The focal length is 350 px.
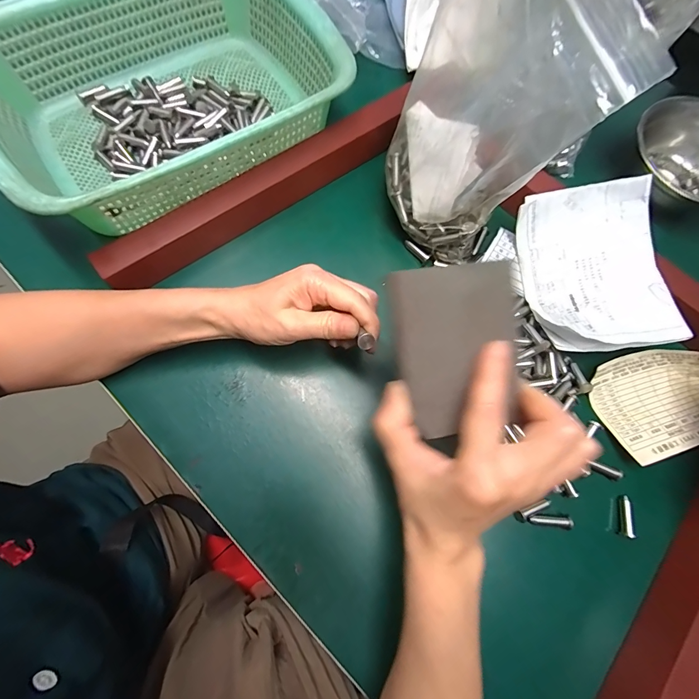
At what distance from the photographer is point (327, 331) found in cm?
24.0

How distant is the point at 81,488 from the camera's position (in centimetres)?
36.8

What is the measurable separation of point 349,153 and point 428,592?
36.4 cm

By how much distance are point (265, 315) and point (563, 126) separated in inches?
7.85

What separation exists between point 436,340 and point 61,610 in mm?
262

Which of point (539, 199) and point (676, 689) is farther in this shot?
point (539, 199)

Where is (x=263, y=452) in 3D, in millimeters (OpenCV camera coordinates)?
(-69, 83, 276)

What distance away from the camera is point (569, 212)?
11.99 inches

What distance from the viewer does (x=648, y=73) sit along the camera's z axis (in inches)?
5.89

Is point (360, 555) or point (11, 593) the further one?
point (360, 555)

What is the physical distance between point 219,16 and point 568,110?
39.2 centimetres

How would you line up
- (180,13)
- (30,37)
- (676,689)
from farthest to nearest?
(180,13)
(30,37)
(676,689)

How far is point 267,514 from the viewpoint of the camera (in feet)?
0.86

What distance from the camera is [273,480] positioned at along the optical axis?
0.883ft

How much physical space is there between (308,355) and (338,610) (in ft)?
0.63

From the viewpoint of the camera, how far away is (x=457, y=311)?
0.19m

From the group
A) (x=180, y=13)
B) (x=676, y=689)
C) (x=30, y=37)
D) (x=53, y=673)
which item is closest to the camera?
(x=53, y=673)

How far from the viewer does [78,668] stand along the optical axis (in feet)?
0.59

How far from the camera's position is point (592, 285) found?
1.009ft

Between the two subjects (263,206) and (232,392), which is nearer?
(232,392)

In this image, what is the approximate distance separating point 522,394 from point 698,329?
24.0cm

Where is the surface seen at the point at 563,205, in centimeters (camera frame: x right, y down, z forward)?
(18.8, -12.6, 30.3)

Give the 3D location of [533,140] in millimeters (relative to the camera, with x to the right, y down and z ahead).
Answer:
(104, -118, 195)
